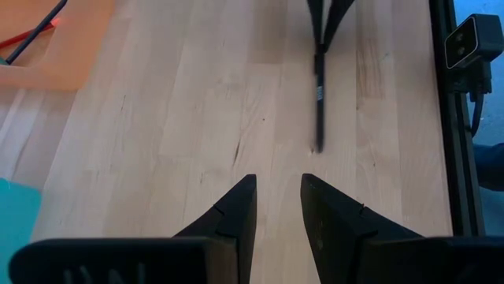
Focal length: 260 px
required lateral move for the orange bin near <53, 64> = left
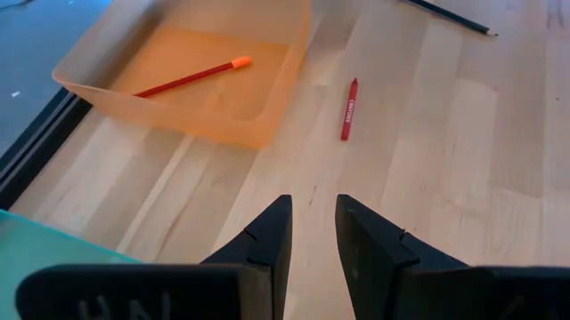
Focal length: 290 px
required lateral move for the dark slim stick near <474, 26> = right
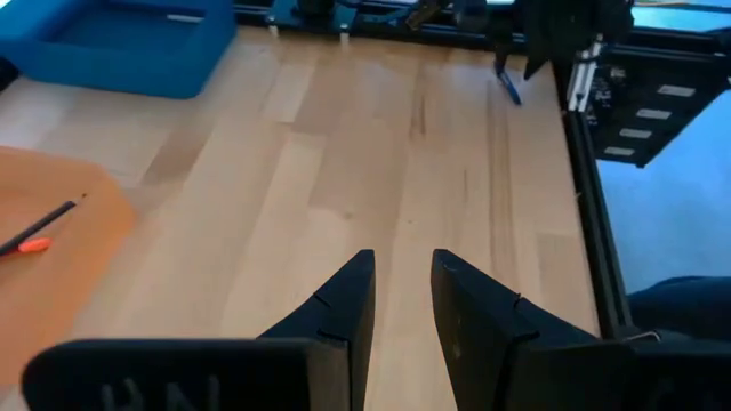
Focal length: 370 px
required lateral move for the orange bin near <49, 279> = left
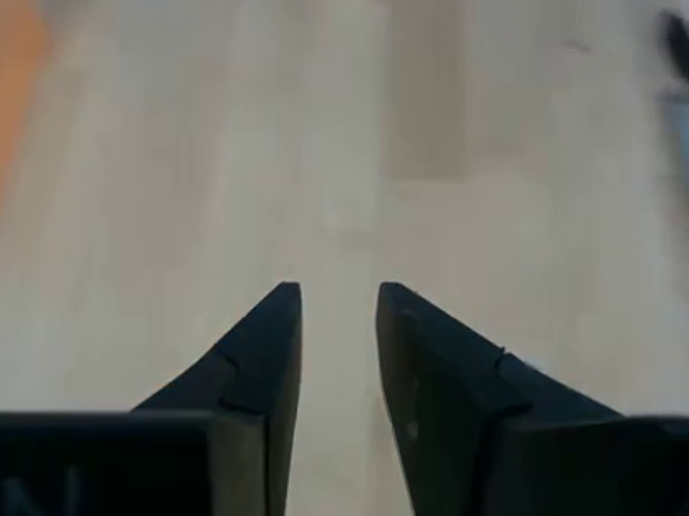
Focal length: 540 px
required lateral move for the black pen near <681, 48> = right
